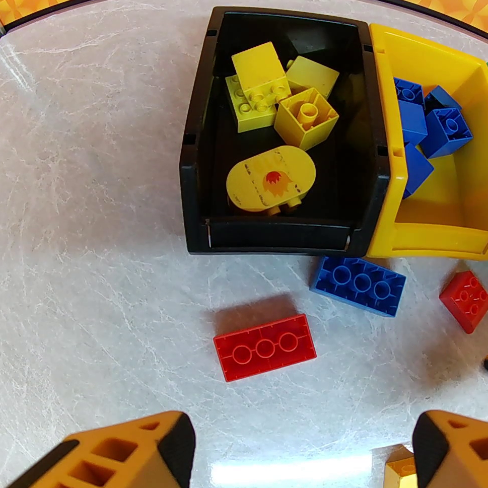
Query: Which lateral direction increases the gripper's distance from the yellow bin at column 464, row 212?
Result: left
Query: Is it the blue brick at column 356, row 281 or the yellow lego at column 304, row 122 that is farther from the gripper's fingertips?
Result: yellow lego
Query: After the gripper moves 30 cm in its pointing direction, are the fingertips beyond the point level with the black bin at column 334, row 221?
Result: Yes.
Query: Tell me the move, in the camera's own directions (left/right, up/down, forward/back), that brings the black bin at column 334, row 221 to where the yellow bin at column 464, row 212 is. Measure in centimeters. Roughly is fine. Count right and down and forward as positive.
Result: [13, -2, 6]
